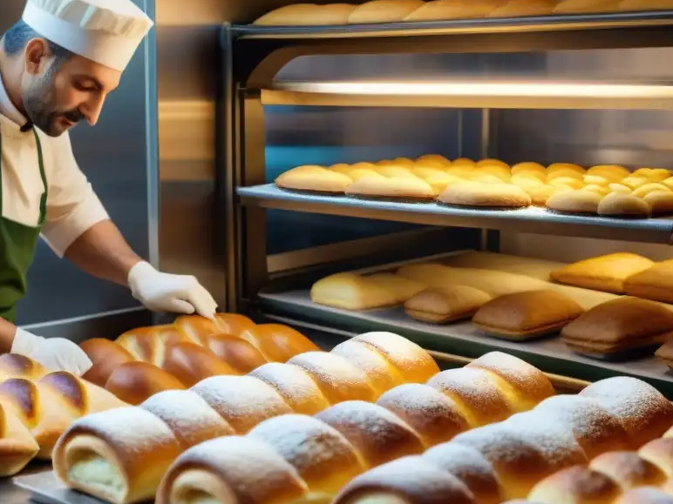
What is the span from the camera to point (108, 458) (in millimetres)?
1557

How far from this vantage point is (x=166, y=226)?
2.84 meters

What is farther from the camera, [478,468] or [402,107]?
[402,107]

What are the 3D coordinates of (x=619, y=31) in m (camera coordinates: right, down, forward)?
(0.56, -0.43, 2.15)

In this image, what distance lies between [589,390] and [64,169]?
151 centimetres

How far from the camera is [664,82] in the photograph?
2.18 metres

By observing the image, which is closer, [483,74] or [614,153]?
[483,74]

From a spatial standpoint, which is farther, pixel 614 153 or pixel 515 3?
pixel 614 153

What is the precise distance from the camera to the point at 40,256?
339 cm

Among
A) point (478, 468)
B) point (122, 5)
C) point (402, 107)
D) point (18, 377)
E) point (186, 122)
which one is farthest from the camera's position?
point (402, 107)

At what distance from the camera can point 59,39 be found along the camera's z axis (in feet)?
7.69

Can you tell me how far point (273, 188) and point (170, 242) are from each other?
309 mm

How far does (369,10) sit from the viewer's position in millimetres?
2687

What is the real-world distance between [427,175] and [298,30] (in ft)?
1.71

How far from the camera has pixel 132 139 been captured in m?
2.92

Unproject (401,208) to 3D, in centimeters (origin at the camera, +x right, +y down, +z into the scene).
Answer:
(15, -10, 244)

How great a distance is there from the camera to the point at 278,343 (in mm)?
2361

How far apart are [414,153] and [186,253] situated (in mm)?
941

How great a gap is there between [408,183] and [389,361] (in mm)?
612

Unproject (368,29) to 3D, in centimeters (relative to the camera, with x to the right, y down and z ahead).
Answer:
(7, -50, 242)

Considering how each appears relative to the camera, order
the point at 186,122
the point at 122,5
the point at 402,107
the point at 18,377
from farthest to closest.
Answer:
the point at 402,107 → the point at 186,122 → the point at 122,5 → the point at 18,377

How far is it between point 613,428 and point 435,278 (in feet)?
4.36

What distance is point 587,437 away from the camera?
160 cm
